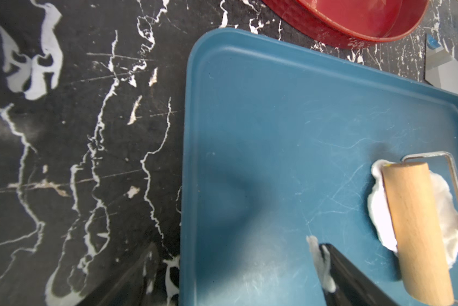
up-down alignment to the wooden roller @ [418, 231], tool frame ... 3.4cm down.
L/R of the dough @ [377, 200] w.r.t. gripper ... Right.
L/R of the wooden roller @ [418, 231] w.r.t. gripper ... Right.
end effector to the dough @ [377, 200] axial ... 6.5cm.
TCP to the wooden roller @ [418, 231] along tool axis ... 4.1cm.
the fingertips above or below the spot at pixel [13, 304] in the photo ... Above.
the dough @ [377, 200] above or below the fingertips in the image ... Above.
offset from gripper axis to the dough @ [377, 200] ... 12.6cm right and 2.4cm down.
